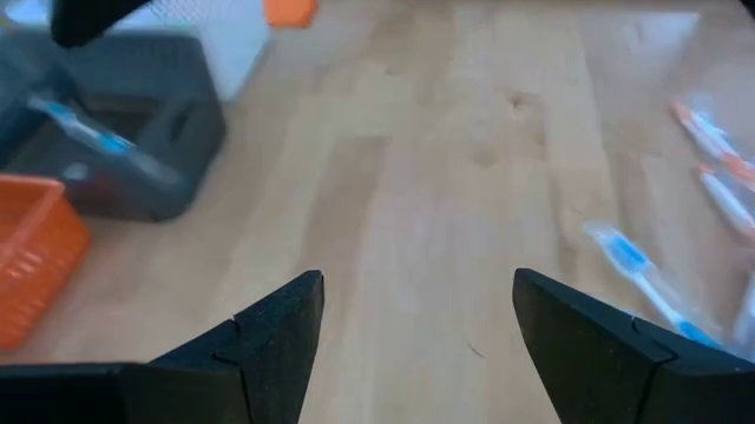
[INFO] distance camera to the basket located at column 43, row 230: 24.7 centimeters.
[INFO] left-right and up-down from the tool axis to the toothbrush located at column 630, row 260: Right: 15.9 centimeters, then down: 6.2 centimeters.
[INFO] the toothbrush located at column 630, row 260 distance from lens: 25.8 centimeters.
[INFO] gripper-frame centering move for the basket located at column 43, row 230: Left: 23.1 centimeters, then down: 3.8 centimeters.
